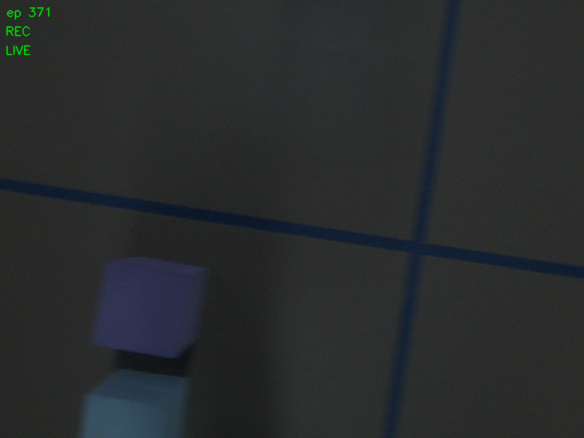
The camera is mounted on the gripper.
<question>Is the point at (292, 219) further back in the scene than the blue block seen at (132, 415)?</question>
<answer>Yes</answer>
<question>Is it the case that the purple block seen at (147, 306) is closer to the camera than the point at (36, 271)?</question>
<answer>Yes</answer>
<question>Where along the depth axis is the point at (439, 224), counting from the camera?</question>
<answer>About 36.3cm</answer>
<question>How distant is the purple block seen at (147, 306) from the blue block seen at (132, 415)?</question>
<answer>About 7.9cm</answer>
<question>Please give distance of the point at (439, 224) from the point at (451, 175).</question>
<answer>About 4.3cm</answer>
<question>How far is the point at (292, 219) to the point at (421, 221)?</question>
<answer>About 11.1cm</answer>
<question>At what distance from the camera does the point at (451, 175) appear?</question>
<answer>About 36.4cm</answer>
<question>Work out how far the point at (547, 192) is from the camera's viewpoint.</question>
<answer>About 36.3cm</answer>
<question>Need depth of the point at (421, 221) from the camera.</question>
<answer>About 36.3cm</answer>
